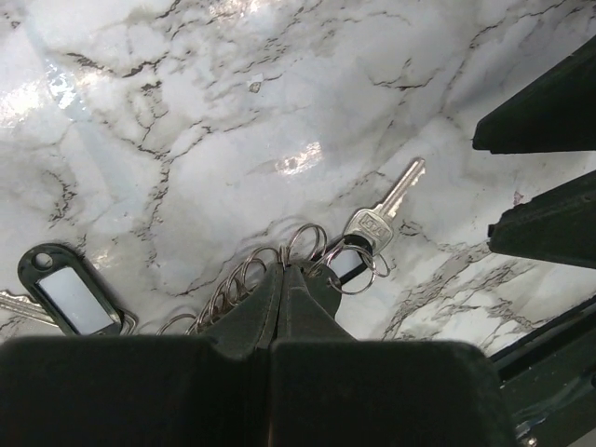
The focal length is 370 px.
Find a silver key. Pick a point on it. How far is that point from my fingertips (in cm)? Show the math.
Where the fingertips would meet: at (284, 274), depth ≈ 14.9 cm
Silver key: at (371, 223), depth ≈ 17.7 cm
Forward = object depth − fingertip depth = 17.7 − 14.9 = 2.8 cm
Right of the fingertips ≈ 4.1 cm
Down from the fingertips ≈ -2.1 cm
Distance = √(forward² + right² + down²) = √(2.8² + 4.1² + (-2.1)²) = 5.4 cm
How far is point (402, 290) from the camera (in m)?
0.199
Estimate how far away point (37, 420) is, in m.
0.030
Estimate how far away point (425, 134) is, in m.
0.169
